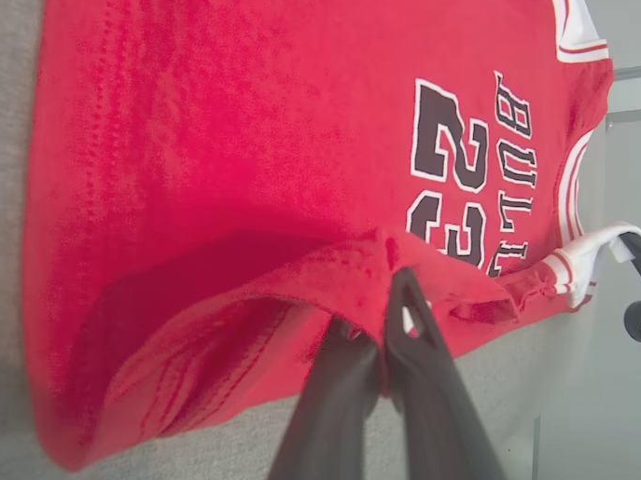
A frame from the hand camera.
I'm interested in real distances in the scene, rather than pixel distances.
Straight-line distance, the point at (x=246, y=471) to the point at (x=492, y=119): 21 cm.
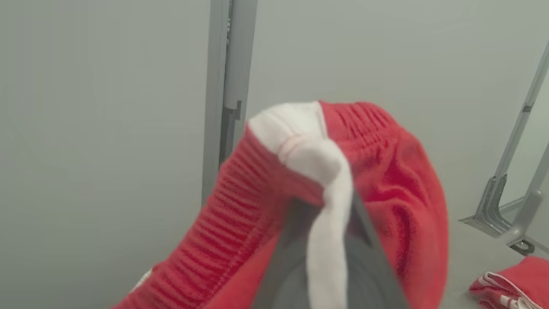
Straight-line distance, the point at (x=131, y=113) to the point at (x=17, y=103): 13 cm.
